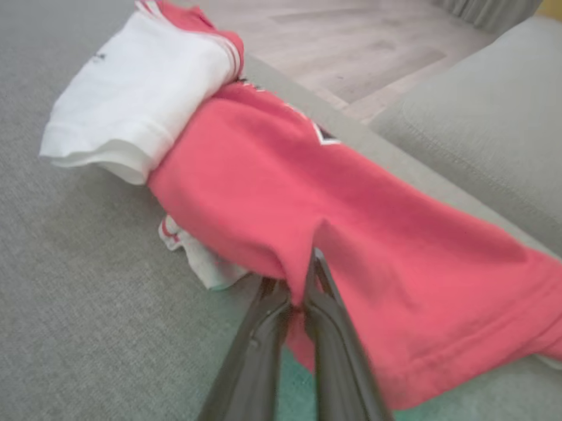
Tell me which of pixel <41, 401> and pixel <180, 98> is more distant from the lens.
pixel <180, 98>
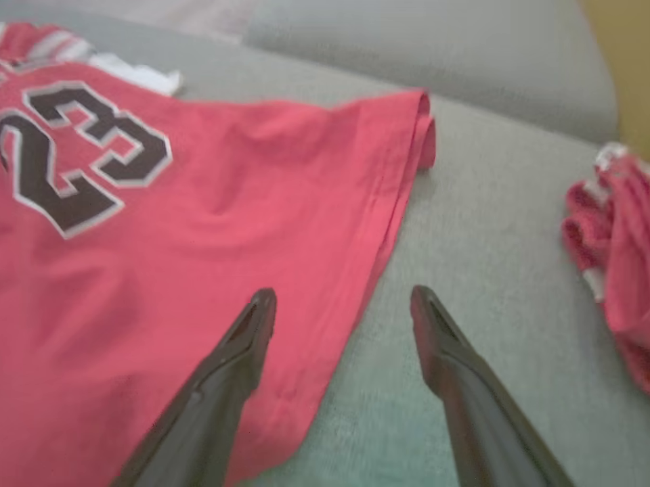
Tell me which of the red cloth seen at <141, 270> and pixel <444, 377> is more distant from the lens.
red cloth seen at <141, 270>
